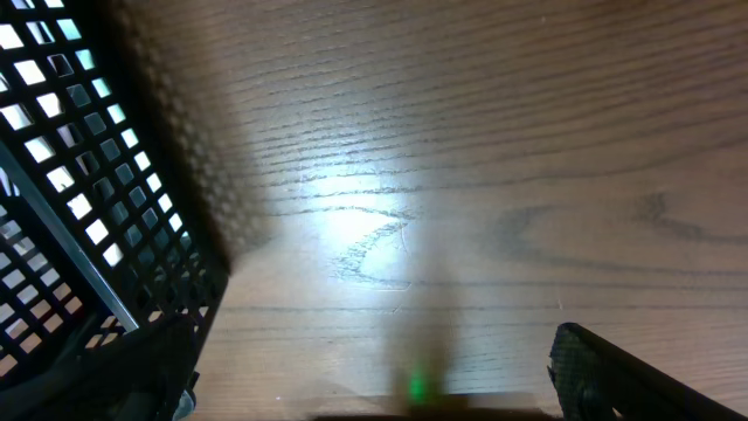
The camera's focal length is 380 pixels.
Test item: indicate whether the black basket near [110, 263] is located left or right of the gripper.
Options: right | left
-> left
How far does the camera sit from the black basket near [110, 263]?
Options: 0.03 m | 0.15 m | 0.05 m | 0.09 m
-> 0.15 m
